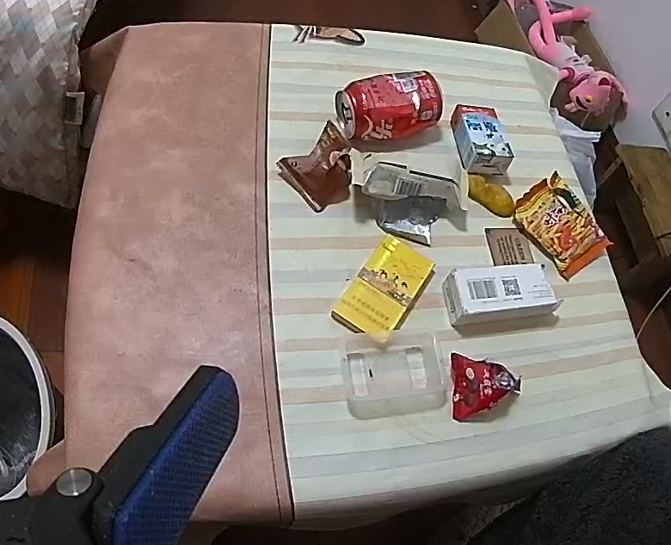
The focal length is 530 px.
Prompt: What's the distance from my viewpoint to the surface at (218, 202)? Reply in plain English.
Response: It's 50.6 cm away.

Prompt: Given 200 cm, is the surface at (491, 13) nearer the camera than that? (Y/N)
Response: Y

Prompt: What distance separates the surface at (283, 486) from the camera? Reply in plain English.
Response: Maybe 40.0 cm.

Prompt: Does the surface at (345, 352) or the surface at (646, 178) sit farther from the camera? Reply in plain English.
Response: The surface at (646, 178), I'd say.

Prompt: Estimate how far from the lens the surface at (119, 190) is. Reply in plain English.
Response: The surface at (119, 190) sits about 49.4 cm away.

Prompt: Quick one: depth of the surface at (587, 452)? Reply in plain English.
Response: 43.9 cm from the camera.

